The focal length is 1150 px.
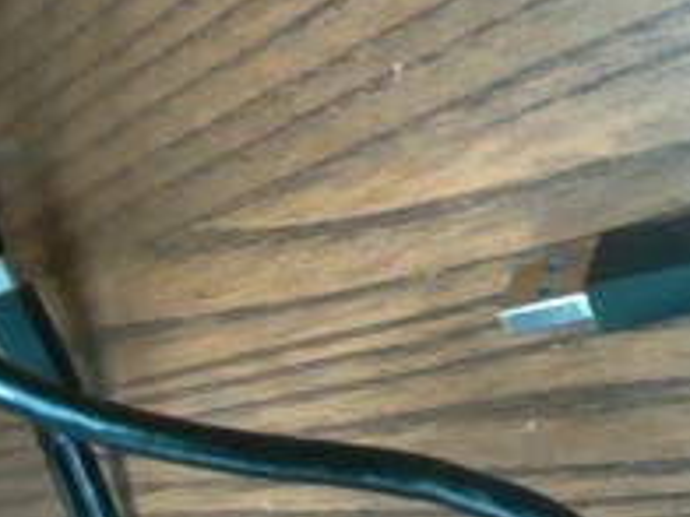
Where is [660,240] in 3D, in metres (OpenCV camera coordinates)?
(0.040, -0.002, 0.145)

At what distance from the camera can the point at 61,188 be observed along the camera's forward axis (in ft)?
0.717

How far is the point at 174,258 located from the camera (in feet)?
0.668

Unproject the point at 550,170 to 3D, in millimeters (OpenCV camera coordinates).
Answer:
(29, -12, 159)

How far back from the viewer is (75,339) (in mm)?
223

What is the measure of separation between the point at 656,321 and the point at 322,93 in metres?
0.063

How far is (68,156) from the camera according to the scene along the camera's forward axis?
216mm

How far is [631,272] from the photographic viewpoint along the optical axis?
0.465 feet

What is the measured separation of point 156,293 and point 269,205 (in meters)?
0.032

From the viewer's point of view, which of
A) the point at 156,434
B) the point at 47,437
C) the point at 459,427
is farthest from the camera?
the point at 47,437

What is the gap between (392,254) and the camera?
0.579 ft

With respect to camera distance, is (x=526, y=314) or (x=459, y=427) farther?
(x=459, y=427)

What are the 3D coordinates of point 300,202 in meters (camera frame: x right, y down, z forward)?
(-0.007, -0.009, 0.186)

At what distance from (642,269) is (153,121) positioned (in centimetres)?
9.7

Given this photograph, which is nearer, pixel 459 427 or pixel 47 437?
pixel 459 427

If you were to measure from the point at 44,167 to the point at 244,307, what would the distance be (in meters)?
0.054

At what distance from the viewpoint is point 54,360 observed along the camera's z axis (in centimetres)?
21.9

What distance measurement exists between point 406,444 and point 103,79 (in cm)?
8.6

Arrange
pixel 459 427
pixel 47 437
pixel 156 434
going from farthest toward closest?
pixel 47 437 → pixel 459 427 → pixel 156 434

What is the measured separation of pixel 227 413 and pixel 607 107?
88 mm

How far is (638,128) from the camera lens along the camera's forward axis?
15.1 cm

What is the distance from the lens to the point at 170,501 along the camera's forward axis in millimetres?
213
